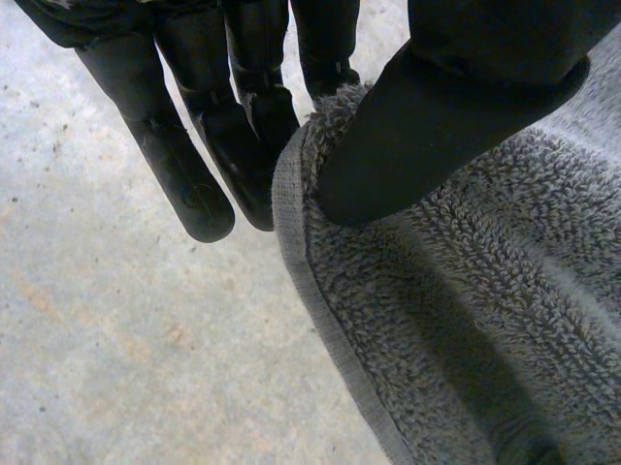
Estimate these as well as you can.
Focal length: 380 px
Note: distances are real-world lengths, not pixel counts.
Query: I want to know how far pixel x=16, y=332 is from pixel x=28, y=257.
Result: 11.5 cm
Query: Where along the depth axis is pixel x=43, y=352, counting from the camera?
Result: 56.6 cm
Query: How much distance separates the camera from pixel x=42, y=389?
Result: 55.5 cm
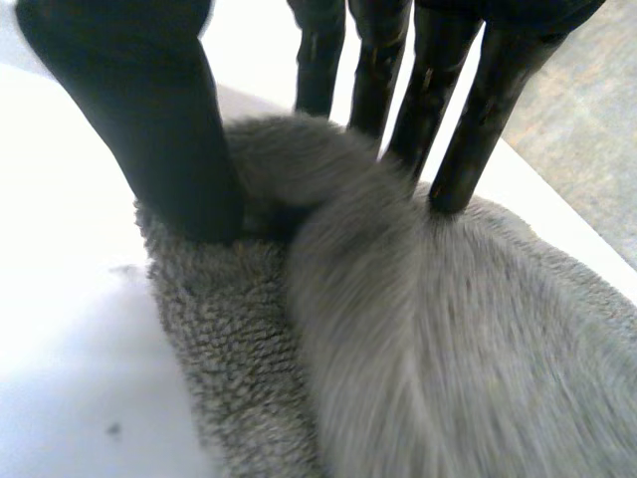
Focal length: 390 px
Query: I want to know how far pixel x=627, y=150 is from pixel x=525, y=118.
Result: 20.5 cm
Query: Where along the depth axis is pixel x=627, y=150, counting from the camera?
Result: 61.2 cm
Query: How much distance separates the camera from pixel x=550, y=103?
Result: 73.4 cm
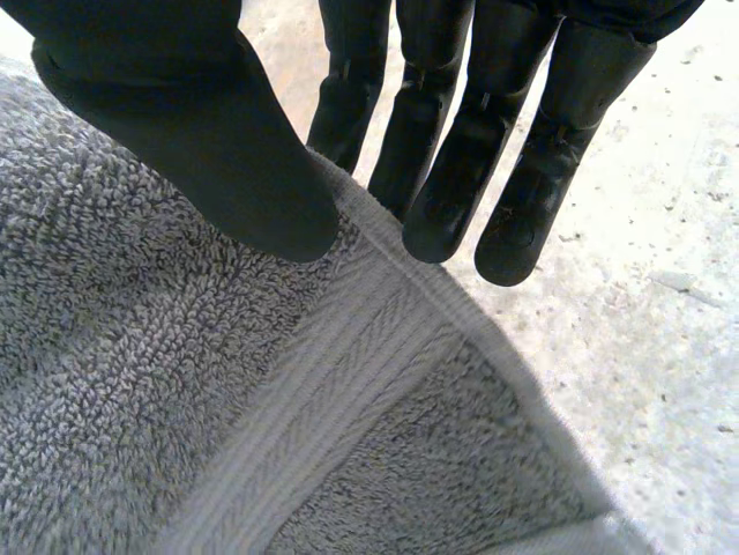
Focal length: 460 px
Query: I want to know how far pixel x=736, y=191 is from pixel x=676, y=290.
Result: 13.7 cm
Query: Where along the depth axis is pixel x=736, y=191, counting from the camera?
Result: 51.6 cm
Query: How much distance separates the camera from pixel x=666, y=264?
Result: 51.7 cm
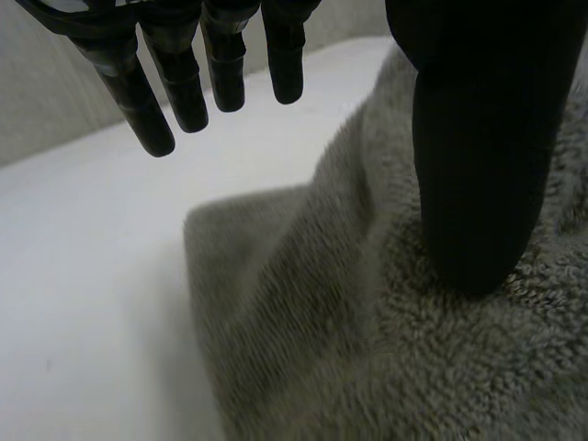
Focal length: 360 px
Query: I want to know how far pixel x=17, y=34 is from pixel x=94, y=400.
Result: 59.5 cm
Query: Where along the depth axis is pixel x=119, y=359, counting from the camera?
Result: 20.8 cm
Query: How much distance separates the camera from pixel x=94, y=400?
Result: 18.9 cm
